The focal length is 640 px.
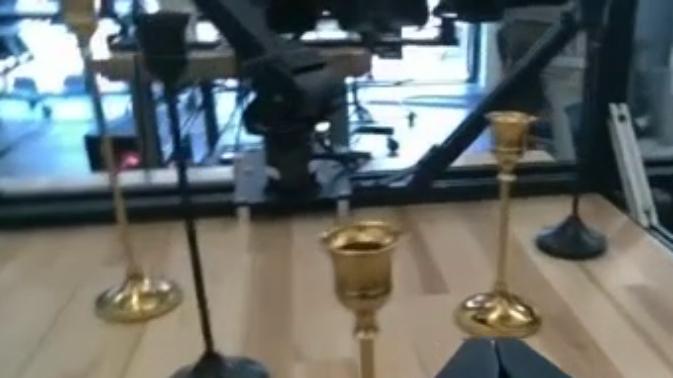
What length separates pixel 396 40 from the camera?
52.6 centimetres

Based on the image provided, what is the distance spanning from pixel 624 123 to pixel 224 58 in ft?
1.487

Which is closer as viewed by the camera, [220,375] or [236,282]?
[220,375]

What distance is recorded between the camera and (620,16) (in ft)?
2.312

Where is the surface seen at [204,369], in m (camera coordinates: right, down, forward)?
(-0.086, 0.120, 0.432)

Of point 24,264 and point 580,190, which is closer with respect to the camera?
point 24,264

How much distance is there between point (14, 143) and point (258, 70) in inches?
153.19

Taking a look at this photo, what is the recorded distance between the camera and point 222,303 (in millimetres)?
566

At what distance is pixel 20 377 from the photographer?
483 mm

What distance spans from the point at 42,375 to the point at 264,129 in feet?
1.099

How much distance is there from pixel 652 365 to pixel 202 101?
280.9 cm

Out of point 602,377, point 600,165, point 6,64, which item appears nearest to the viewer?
point 602,377

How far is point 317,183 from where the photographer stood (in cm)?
77.4

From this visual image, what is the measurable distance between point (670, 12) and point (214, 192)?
6.120 ft

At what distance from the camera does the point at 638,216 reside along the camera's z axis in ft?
2.224

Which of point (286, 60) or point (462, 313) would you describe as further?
point (286, 60)

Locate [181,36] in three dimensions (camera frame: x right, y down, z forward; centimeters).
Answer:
(-8.0, -8.0, 36.8)

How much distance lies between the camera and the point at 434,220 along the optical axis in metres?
0.719

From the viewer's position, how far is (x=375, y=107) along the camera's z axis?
153.54 inches

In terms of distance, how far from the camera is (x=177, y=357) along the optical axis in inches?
19.37

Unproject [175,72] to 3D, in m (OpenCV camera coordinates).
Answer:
(-0.085, -0.062, 0.373)

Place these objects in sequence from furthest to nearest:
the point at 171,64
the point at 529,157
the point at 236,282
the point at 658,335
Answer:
the point at 529,157
the point at 236,282
the point at 658,335
the point at 171,64

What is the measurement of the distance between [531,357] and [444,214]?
0.654 metres
